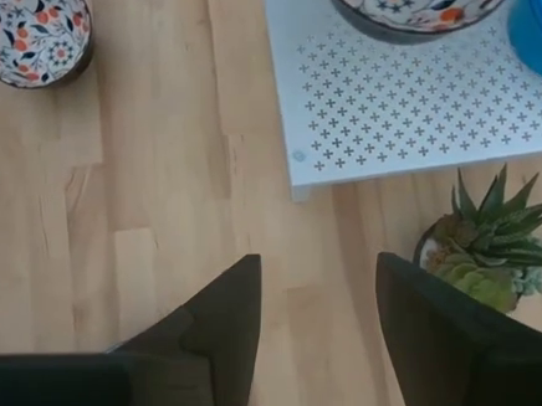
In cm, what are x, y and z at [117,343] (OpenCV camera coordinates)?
(-16.5, 15.1, 43.8)

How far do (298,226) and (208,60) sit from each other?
0.718 ft

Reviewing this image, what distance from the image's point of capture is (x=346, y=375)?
0.420 metres

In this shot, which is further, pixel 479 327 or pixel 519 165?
pixel 519 165

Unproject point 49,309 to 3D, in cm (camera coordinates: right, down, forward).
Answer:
(-24.3, 11.7, 44.6)

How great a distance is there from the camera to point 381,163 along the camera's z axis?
30.5cm

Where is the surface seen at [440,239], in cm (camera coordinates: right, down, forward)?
(15.5, 3.3, 36.1)

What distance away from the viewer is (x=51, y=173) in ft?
1.517

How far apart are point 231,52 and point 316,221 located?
0.218 metres

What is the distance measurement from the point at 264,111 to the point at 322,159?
0.171 metres

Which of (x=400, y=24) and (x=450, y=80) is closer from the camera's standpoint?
(x=400, y=24)

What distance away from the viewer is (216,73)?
46.4 centimetres

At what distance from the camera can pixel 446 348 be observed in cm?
6.9

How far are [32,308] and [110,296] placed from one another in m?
0.087

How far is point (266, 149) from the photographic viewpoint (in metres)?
0.451

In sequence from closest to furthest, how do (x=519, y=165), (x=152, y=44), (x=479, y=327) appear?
(x=479, y=327)
(x=519, y=165)
(x=152, y=44)

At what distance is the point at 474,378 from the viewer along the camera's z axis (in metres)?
0.061

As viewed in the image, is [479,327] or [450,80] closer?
[479,327]

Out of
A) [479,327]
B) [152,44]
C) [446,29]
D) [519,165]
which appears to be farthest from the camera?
[152,44]

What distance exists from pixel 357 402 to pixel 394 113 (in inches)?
11.76

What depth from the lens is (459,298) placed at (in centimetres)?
7.6

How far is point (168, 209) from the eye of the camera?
0.450 metres

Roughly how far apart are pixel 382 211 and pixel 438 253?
0.284 ft
